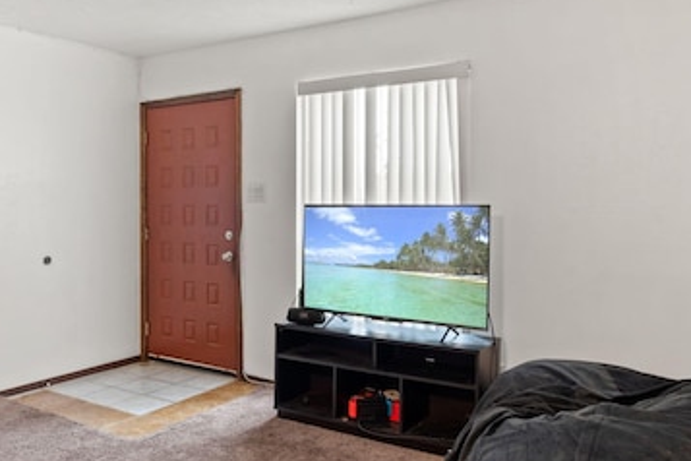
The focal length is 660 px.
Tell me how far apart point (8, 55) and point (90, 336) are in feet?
6.88

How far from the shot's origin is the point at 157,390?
4.42m

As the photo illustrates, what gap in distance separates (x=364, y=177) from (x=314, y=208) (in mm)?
407

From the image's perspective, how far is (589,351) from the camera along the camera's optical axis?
11.6 ft

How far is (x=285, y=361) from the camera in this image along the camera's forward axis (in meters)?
3.97

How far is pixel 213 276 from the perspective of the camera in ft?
16.0

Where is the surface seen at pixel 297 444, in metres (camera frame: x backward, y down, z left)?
(-3.52, 1.11, 0.26)

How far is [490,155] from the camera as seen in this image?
377cm

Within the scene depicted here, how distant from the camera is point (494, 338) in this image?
3.65m

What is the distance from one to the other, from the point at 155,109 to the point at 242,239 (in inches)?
53.1

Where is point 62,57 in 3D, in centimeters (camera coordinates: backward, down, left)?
(-449, -125, 204)

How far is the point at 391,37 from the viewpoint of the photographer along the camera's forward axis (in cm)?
404

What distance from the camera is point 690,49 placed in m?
3.23

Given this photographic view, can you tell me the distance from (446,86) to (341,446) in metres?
2.08

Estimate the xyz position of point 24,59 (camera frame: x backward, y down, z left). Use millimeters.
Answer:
(-4222, -1168, 2195)

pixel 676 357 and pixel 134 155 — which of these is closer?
pixel 676 357

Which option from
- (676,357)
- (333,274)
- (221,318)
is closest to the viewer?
(676,357)

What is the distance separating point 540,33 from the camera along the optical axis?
3.58 metres

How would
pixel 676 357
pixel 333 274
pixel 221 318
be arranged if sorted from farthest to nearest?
1. pixel 221 318
2. pixel 333 274
3. pixel 676 357

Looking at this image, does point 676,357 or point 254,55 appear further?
point 254,55

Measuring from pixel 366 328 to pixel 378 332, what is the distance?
115 millimetres

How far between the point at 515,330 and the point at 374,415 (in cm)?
90

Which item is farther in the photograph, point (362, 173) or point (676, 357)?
point (362, 173)
